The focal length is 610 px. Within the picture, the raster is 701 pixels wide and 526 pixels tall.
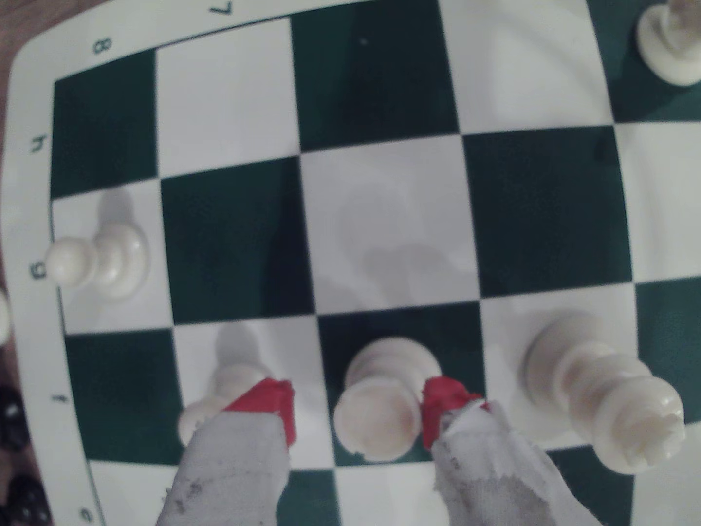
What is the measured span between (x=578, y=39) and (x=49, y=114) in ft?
0.48

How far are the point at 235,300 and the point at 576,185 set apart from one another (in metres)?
0.08

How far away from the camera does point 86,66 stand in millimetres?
148

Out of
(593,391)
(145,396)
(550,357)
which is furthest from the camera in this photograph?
(145,396)

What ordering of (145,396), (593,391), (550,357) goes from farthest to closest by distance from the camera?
(145,396)
(550,357)
(593,391)

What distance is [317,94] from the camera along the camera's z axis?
5.39 inches

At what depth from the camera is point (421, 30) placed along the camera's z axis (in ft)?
0.43

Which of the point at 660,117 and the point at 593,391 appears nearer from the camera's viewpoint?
the point at 593,391

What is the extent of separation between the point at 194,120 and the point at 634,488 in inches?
5.67

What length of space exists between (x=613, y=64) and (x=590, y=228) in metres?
0.04

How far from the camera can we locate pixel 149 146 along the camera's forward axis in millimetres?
144

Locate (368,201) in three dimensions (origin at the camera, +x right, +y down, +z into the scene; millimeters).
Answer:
(4, -14, 135)

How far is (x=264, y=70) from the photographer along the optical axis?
13.9cm

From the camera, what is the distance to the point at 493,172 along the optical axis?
131 millimetres

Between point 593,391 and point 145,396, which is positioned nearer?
point 593,391

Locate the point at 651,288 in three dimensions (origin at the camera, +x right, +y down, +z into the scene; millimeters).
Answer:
(70, 6, 125)

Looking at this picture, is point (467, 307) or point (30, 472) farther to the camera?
point (30, 472)

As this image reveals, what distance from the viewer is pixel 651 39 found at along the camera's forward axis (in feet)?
0.38

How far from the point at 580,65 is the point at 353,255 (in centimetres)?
7.1

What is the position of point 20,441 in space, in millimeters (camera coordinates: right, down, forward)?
(-103, 55, 151)

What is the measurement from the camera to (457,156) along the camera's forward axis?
0.13m

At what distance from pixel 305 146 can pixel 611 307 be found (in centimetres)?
8.0

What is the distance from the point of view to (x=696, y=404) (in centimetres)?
12.2
